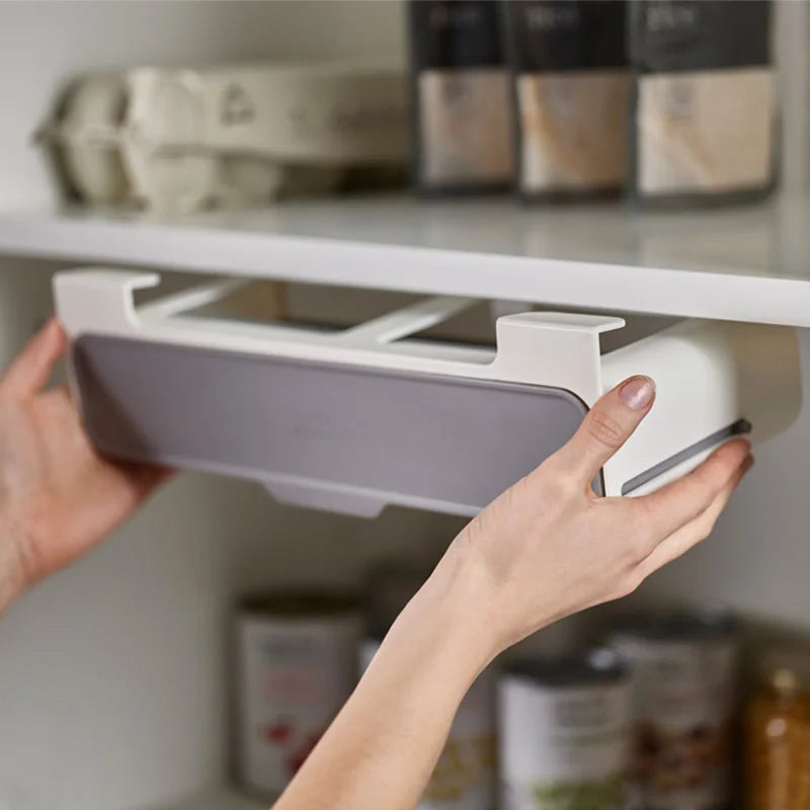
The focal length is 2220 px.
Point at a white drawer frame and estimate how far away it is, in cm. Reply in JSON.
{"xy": [525, 355], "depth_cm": 92.0}
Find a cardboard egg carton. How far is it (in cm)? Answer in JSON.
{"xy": [229, 134], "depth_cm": 120.9}
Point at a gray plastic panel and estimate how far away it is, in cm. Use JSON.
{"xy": [320, 424], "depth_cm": 101.0}
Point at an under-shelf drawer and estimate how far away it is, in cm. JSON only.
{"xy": [404, 396], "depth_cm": 96.9}
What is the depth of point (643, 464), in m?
0.927
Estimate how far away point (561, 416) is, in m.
0.923
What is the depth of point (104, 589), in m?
1.286
